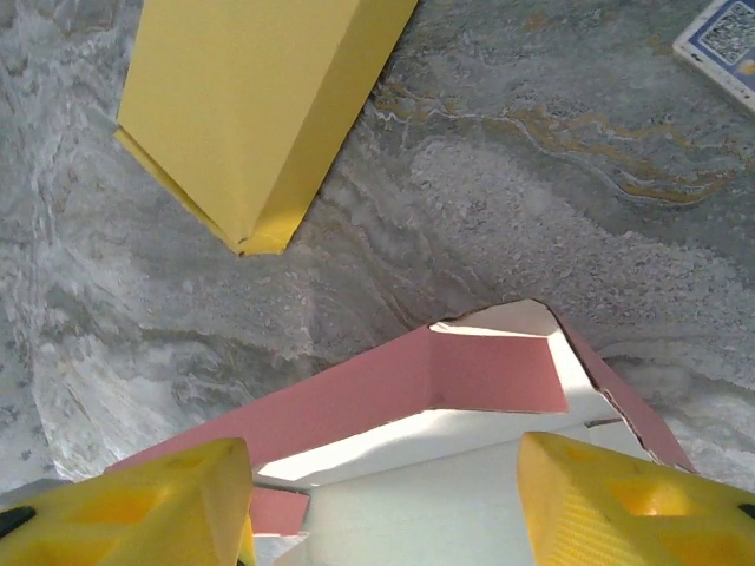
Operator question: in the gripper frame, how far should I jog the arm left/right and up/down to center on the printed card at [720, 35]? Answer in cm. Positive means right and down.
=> [+10.9, -8.1]
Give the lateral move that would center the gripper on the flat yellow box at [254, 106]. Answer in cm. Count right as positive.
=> -6.4
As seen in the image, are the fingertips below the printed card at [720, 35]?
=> yes
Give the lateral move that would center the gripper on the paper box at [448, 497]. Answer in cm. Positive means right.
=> +3.9
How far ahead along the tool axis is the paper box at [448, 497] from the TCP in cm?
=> 11.3
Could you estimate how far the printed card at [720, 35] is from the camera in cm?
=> 14.8
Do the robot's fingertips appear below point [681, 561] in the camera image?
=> no
